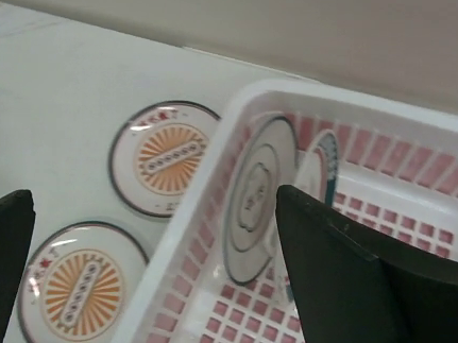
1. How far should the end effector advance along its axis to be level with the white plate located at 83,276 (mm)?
Roughly 134 millimeters
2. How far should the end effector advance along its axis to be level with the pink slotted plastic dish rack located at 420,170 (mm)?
Roughly 186 millimeters
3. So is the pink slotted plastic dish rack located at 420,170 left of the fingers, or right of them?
Right
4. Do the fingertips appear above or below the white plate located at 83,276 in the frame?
Above
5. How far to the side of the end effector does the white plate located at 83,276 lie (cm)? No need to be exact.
Left by 10 centimeters
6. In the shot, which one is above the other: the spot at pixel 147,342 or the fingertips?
The fingertips
